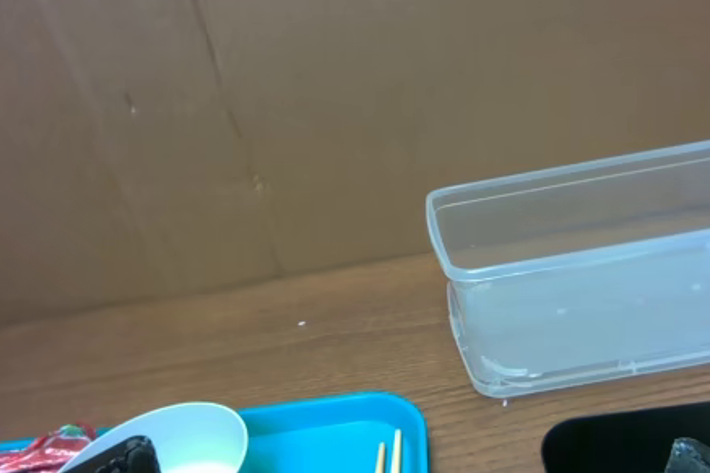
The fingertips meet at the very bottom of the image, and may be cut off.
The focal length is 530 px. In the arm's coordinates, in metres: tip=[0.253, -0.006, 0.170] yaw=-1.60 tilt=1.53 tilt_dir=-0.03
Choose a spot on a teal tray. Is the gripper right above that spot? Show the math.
Teal tray: at (319, 436)
Spot straight below the gripper: below the image
Offset right in the image ≈ -0.098 m
Offset up in the image ≈ 0.211 m
Image right, in the arm's axes = (cos(yaw), sin(yaw)) = (cos(-1.60), sin(-1.60)) = (-0.029, -1.000)
Image up, in the arm's axes = (-sin(yaw), cos(yaw)) = (1.000, -0.029)
Move = offset right * image right + offset up * image up = -0.098 * (-0.029, -1.000) + 0.211 * (1.000, -0.029) = (0.214, 0.092) m
Goal = tip + move = (0.253, -0.006) + (0.214, 0.092) = (0.467, 0.086) m
Distance to move = sqrt(0.214^2 + 0.092^2) = 0.233 m
Lined up (within 0.02 m)? 0.233 >= 0.02, so no
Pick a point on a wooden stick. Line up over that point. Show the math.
Wooden stick: at (379, 464)
Spot straight below the gripper: below the image
Offset right in the image ≈ -0.051 m
Offset up in the image ≈ 0.175 m
Image right, in the arm's axes = (cos(yaw), sin(yaw)) = (cos(-1.60), sin(-1.60)) = (-0.029, -1.000)
Image up, in the arm's axes = (-sin(yaw), cos(yaw)) = (1.000, -0.029)
Move = offset right * image right + offset up * image up = -0.051 * (-0.029, -1.000) + 0.175 * (1.000, -0.029) = (0.176, 0.046) m
Goal = tip + move = (0.253, -0.006) + (0.176, 0.046) = (0.429, 0.040) m
Distance to move = sqrt(0.176^2 + 0.046^2) = 0.182 m
Lined up before moving (within 0.02 m)? 0.182 >= 0.02, so no
